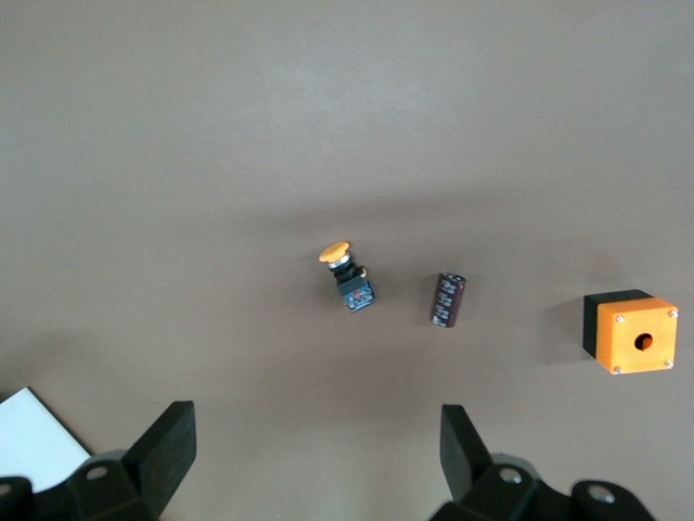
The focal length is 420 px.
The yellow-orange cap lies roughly 0.328 m from the fingertips.
